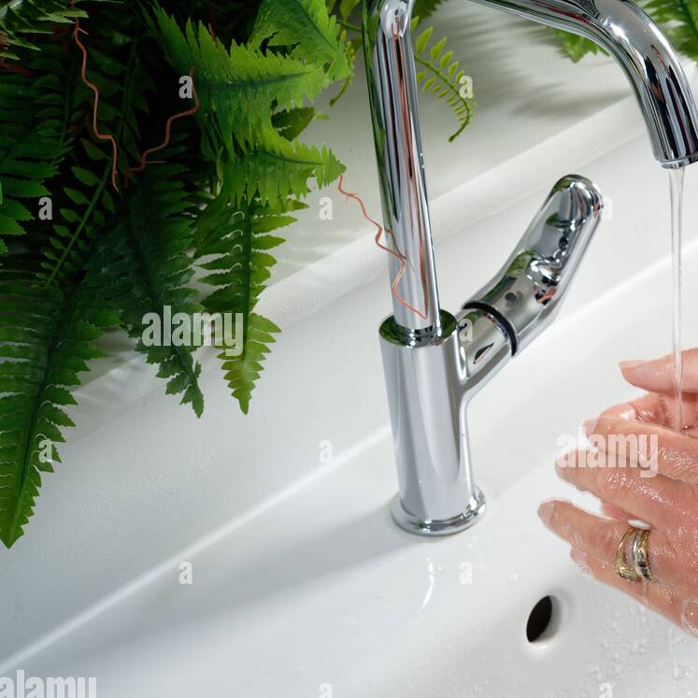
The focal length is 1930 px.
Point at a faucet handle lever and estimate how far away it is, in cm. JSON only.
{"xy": [543, 262], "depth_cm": 86.3}
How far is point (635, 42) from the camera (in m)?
0.74
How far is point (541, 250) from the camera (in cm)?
86.3
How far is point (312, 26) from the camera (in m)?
0.80
